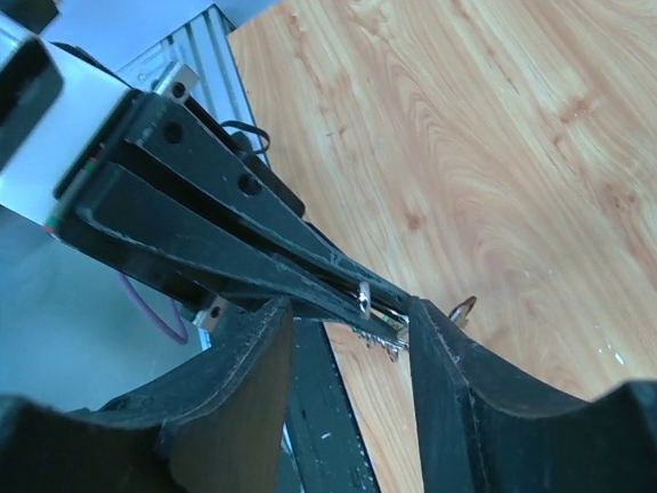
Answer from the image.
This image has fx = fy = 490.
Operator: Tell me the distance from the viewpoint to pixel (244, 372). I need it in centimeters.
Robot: Roughly 9.0 cm.
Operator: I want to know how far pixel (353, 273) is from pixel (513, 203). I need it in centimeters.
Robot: Straight line: 27.3 cm.
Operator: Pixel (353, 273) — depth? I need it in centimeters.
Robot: 18.9 cm from the camera.
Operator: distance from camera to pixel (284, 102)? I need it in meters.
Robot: Estimated at 0.553 m.
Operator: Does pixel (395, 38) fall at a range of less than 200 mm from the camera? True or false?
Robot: False.
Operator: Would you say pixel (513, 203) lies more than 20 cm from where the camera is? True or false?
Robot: True.
